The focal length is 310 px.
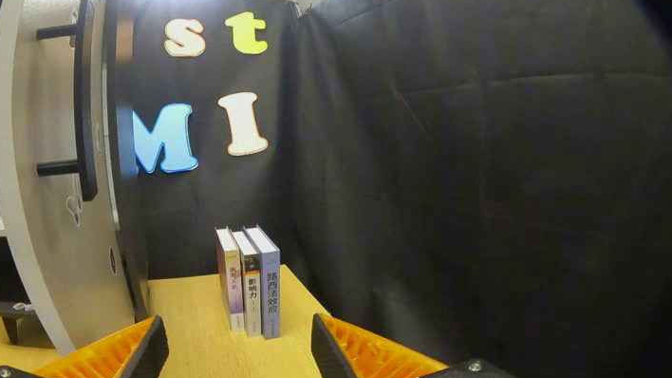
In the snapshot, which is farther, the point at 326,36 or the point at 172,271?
the point at 326,36

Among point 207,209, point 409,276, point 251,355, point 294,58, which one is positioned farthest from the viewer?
point 294,58

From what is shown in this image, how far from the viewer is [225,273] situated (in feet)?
1.895

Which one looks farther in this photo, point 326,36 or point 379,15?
point 326,36

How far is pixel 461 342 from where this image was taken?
0.715 metres

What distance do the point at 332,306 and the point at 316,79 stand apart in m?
1.062

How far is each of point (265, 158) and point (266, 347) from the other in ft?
2.796

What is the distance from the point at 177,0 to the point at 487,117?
4.646ft

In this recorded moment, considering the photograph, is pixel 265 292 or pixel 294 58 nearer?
pixel 265 292

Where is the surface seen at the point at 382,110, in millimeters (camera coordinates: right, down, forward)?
(166, -283, 967)

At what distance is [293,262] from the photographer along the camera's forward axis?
1254 millimetres

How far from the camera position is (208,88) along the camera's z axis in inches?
43.84

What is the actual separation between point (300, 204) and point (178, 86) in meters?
0.751

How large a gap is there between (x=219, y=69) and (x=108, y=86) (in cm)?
91.2

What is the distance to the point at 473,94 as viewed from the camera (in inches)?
27.05

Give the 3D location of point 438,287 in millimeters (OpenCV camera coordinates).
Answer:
(314, 308, 806)

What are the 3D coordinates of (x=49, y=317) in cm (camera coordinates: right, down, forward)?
(-16.6, 9.7, 10.9)

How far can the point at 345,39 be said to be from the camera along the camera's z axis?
42.26 inches

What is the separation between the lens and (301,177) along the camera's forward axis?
124.7 centimetres

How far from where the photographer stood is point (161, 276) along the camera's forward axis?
38.38 inches

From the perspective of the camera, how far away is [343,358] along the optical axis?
0.348ft

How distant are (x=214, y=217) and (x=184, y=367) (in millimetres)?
721

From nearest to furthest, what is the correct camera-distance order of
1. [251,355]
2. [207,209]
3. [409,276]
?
[251,355] < [409,276] < [207,209]
